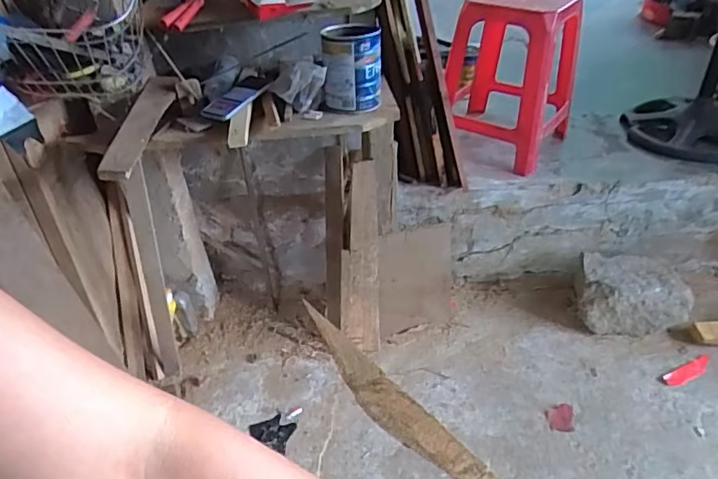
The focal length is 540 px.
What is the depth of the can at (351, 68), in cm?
121.8
